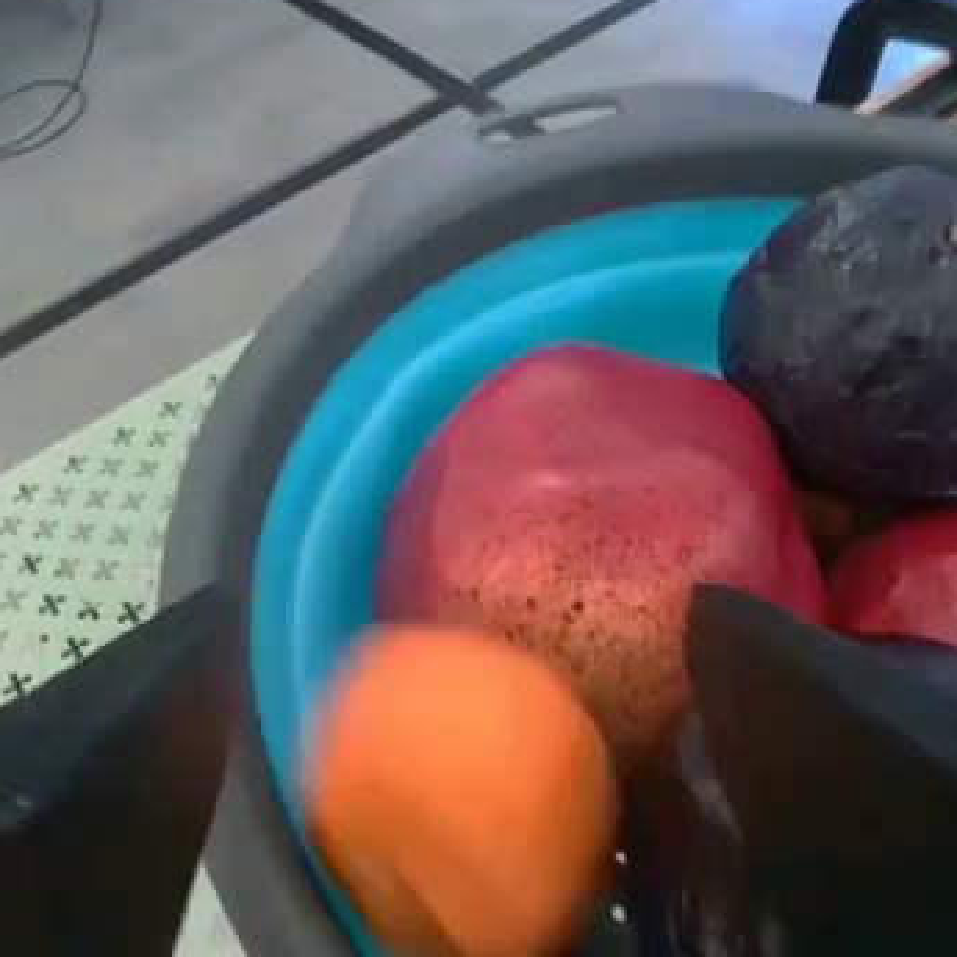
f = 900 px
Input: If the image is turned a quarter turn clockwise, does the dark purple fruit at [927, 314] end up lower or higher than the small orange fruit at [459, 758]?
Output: lower
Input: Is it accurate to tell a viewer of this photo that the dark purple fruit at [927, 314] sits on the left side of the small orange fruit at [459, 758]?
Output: no
